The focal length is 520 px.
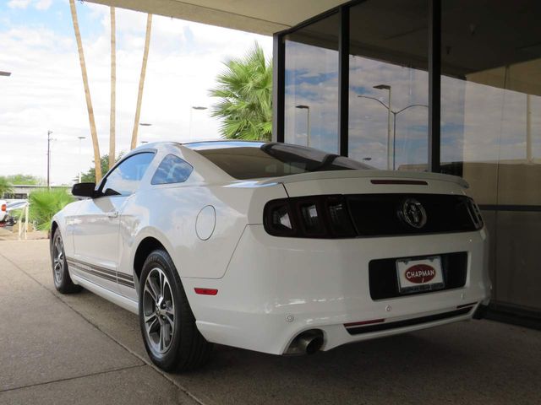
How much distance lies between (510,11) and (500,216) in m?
2.00

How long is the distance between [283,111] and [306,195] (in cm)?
593

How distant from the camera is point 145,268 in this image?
343 centimetres

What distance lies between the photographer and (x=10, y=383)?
10.1ft

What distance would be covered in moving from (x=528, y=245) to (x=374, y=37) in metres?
3.27

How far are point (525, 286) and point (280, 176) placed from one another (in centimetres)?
321

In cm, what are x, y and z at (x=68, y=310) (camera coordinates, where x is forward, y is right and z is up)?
(494, -190, -103)

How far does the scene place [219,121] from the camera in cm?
1611

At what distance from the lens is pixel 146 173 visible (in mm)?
3855

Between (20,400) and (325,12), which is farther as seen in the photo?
(325,12)

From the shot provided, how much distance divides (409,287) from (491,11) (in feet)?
12.2

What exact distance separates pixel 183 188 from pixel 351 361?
5.27ft

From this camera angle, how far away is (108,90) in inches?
809

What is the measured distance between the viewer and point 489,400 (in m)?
2.87

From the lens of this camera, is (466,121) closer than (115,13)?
Yes

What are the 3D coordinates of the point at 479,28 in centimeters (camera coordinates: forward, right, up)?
(532, 213, 178)

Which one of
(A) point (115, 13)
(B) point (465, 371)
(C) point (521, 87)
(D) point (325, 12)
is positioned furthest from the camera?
(A) point (115, 13)

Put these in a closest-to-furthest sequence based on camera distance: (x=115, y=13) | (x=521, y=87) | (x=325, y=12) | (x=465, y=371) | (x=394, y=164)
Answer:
(x=465, y=371)
(x=521, y=87)
(x=394, y=164)
(x=325, y=12)
(x=115, y=13)

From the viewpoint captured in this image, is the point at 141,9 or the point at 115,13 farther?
the point at 115,13

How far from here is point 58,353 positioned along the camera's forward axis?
365cm

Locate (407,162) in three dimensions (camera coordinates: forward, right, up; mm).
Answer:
(6035, 1575, 463)

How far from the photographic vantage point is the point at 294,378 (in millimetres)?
3186

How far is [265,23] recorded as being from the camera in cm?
795
